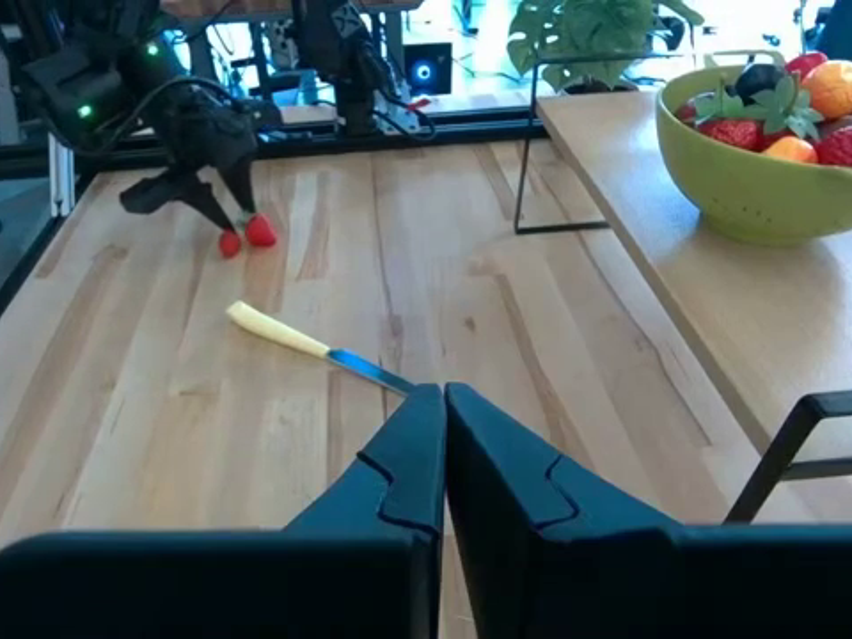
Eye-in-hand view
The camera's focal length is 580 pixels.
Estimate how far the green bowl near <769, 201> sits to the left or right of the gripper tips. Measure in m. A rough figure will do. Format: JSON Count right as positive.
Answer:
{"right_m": 0.18}
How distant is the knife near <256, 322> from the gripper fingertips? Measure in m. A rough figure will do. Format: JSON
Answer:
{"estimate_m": 0.43}
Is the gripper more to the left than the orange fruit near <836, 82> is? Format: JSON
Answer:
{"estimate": true}
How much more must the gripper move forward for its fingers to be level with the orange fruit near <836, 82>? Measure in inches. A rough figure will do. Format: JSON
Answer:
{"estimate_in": 9}
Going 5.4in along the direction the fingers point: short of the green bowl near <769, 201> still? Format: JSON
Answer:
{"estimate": true}
